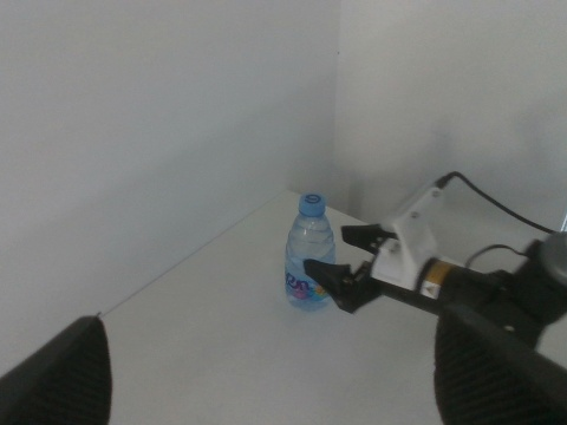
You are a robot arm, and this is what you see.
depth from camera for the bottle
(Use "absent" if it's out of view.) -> Roughly 65.9 cm
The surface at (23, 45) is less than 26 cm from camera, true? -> No
